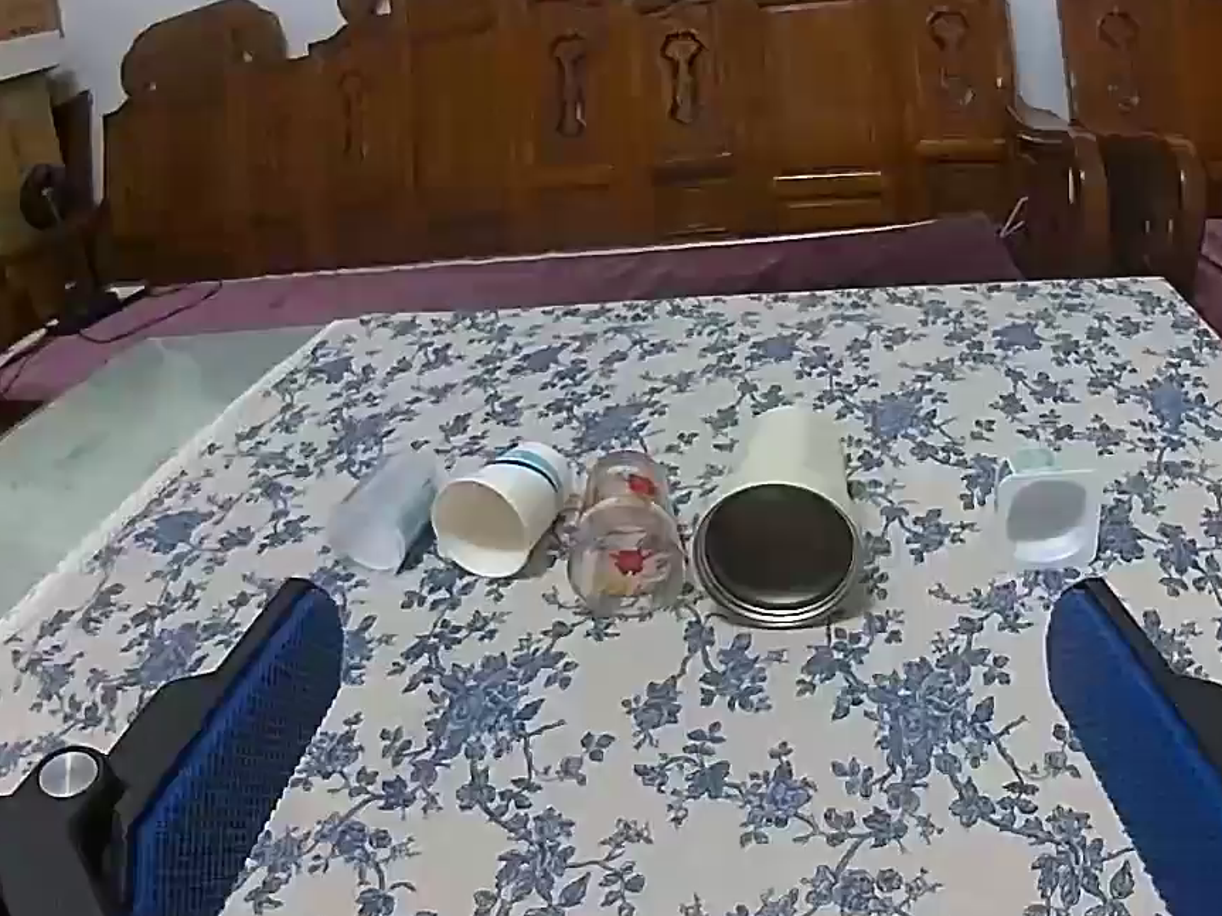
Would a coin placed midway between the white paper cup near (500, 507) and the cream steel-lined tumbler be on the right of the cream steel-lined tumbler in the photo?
no
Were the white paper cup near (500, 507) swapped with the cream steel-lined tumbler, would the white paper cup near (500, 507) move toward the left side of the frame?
no
